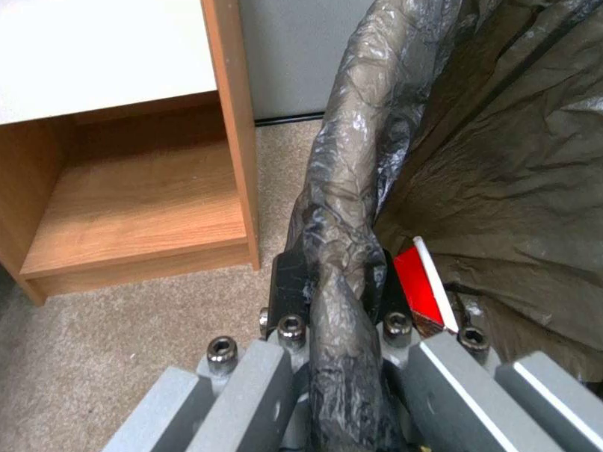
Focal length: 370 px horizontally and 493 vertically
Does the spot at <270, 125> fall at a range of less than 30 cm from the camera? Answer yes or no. no
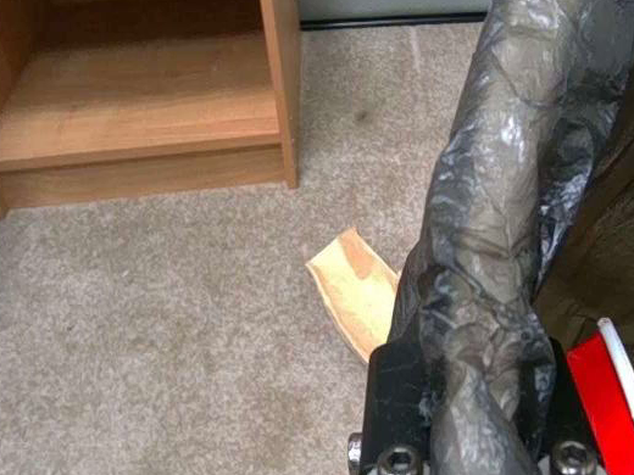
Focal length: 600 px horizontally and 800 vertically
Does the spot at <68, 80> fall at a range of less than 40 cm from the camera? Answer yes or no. no
